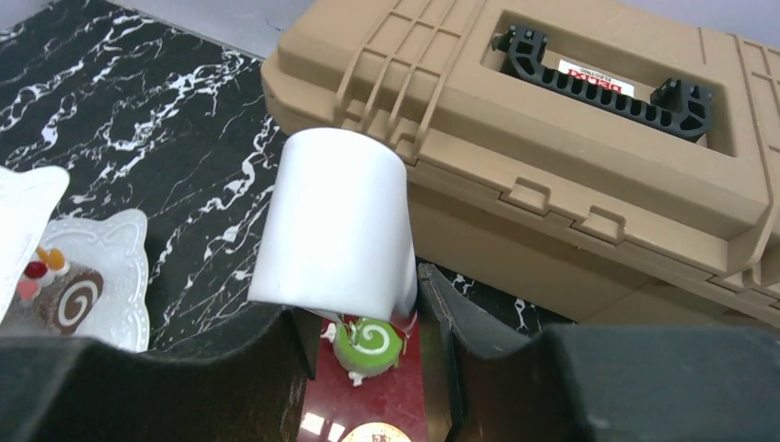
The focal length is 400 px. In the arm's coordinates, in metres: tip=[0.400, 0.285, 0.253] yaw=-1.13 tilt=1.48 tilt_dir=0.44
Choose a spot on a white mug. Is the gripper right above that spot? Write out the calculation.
White mug: at (334, 267)
Where the gripper would land: (369, 272)
Gap right in the picture ≈ -0.011 m
Gap up in the picture ≈ -0.024 m
Picture right, in the arm's axes = (cos(yaw), sin(yaw)) = (cos(-1.13), sin(-1.13)) = (0.427, -0.904)
Picture up, in the arm's axes = (-sin(yaw), cos(yaw)) = (0.904, 0.427)
Move = gap right × picture right + gap up × picture up = -0.011 × (0.427, -0.904) + (-0.024) × (0.904, 0.427) = (-0.026, 0.000) m
New position = tip + move = (0.400, 0.285) + (-0.026, 0.000) = (0.374, 0.285) m
Length of the move = √((-0.026)² + 0.000²) = 0.026 m
Lined up (within 0.02 m)? 0.026 ≥ 0.02, so no
